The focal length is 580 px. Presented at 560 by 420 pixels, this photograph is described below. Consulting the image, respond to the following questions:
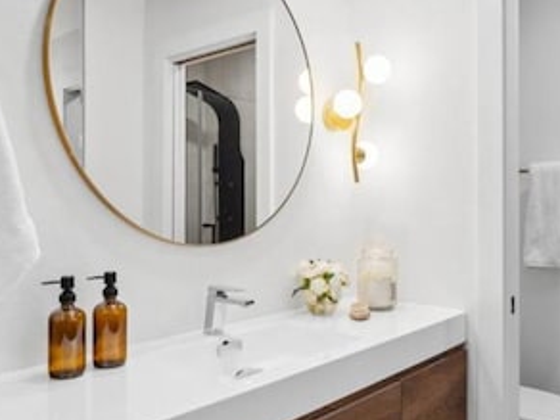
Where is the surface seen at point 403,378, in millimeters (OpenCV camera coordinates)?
(354, 478, 1623)

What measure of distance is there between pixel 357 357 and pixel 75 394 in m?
0.65

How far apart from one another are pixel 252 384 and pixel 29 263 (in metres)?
0.51

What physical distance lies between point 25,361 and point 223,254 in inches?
24.5

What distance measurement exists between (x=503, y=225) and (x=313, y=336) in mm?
714

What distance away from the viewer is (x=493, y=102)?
1845mm

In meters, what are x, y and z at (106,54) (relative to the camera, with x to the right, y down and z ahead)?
(-0.44, -0.40, 1.54)

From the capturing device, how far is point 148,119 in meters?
1.61

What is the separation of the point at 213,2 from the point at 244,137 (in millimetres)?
413

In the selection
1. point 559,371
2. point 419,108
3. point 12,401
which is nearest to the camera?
point 12,401

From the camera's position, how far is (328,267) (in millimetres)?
1946

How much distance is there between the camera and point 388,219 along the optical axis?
217cm

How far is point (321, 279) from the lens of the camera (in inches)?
75.9

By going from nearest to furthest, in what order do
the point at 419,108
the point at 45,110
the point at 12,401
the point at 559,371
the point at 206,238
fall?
the point at 12,401 → the point at 45,110 → the point at 206,238 → the point at 419,108 → the point at 559,371

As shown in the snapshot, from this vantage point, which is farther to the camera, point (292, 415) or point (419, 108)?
point (419, 108)

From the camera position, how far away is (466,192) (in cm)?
193

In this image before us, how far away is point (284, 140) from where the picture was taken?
1.97 m

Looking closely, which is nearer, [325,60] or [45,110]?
[45,110]

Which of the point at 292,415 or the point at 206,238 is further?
the point at 206,238

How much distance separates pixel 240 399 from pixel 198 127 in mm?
868

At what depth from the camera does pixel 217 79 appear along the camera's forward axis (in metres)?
1.78

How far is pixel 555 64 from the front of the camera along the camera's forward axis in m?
2.66

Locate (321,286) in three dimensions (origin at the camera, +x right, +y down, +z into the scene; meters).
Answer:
(0.14, 0.25, 1.92)
